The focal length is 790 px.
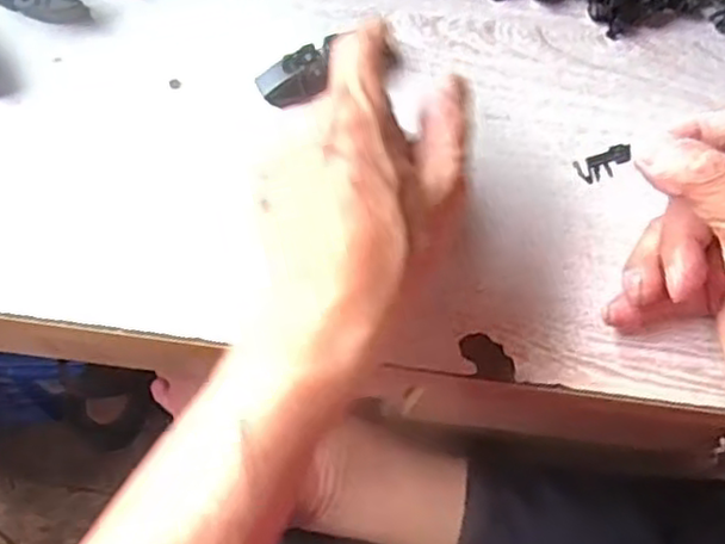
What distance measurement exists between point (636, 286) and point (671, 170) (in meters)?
0.059

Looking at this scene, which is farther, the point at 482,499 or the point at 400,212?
the point at 482,499

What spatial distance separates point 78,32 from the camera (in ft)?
1.350

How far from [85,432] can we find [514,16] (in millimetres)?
564

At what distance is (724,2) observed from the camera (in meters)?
0.470

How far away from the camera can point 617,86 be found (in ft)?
1.460

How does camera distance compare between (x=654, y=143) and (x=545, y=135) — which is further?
(x=545, y=135)

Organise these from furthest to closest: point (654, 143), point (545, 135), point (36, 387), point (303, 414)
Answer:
1. point (36, 387)
2. point (545, 135)
3. point (654, 143)
4. point (303, 414)

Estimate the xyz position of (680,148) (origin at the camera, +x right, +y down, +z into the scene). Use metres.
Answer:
(0.124, -0.049, 0.337)

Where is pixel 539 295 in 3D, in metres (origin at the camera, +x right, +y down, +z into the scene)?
(0.082, 0.011, 0.394)

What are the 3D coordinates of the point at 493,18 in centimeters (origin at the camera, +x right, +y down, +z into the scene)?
(7.0, -14.1, 45.3)

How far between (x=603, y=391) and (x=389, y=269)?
5.22 inches

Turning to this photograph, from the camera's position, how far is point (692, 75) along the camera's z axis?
1.493 ft

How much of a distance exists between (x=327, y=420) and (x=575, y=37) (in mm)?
271

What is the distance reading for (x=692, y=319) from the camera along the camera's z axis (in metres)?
0.400

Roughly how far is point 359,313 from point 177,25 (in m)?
0.218

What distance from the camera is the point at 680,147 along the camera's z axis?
0.339m

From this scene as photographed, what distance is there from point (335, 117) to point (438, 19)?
0.163 m

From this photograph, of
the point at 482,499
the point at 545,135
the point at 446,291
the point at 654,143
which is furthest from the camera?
the point at 482,499

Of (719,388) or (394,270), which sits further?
(719,388)

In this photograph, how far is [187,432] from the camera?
0.310 m

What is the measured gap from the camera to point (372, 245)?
30.8 cm

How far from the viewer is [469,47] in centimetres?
44.4
